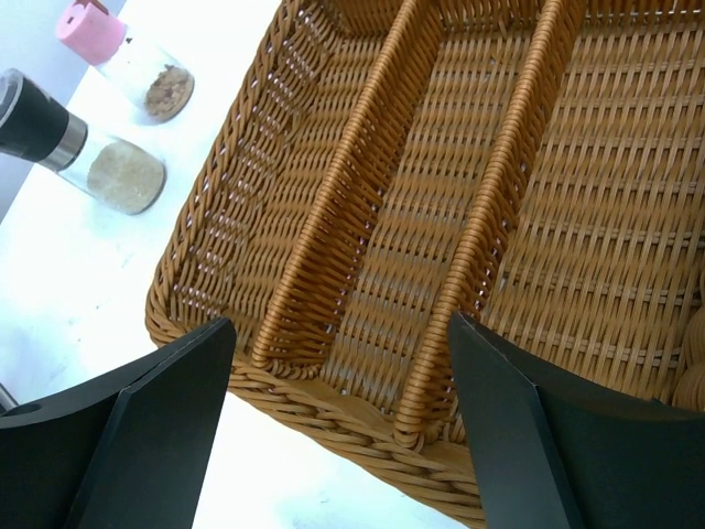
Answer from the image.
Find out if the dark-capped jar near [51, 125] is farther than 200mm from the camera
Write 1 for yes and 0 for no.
1
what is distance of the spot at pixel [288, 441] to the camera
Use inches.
about 10in
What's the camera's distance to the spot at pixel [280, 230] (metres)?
about 0.31m
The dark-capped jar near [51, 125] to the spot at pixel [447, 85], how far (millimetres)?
about 295mm
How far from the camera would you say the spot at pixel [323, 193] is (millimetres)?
about 234mm
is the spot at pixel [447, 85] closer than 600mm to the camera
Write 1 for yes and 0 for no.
1
